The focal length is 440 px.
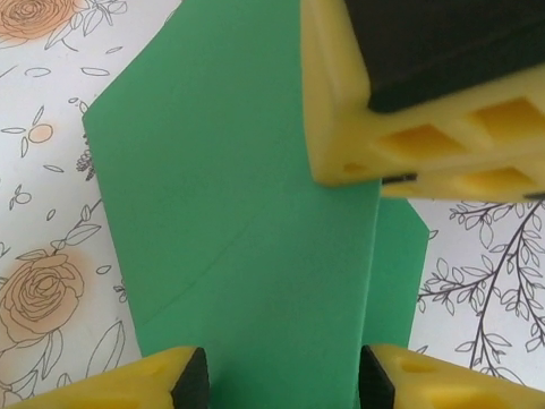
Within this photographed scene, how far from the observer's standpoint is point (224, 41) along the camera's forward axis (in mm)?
123

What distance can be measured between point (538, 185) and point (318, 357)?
0.160 ft

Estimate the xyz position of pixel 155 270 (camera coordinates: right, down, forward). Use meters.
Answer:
(-0.034, 0.019, 0.128)

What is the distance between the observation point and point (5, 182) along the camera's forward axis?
15.8cm

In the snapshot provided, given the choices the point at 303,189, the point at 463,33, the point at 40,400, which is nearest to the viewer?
the point at 463,33

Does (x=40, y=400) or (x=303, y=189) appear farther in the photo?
(x=303, y=189)

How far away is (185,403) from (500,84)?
6.8 centimetres

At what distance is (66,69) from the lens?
0.605 ft

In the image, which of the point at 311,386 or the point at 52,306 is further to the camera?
the point at 52,306

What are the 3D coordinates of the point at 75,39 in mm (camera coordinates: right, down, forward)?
(-87, -73, 194)

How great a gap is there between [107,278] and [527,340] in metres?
0.128

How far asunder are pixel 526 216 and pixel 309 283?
0.095m

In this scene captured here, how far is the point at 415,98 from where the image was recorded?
0.046 metres

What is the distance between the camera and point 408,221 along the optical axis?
0.140 m

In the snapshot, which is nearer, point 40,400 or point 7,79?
point 40,400

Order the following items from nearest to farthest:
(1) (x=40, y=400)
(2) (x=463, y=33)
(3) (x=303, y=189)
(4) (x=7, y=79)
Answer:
(2) (x=463, y=33)
(1) (x=40, y=400)
(3) (x=303, y=189)
(4) (x=7, y=79)

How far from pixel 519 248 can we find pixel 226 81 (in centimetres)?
10.5

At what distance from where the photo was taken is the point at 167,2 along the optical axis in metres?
0.203

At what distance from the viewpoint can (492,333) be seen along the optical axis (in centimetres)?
12.7

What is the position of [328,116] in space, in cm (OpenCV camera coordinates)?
(0.7, -1.1, 5.6)

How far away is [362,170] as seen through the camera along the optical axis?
72 millimetres

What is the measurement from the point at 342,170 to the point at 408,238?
0.074 meters

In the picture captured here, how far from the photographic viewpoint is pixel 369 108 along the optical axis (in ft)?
0.162
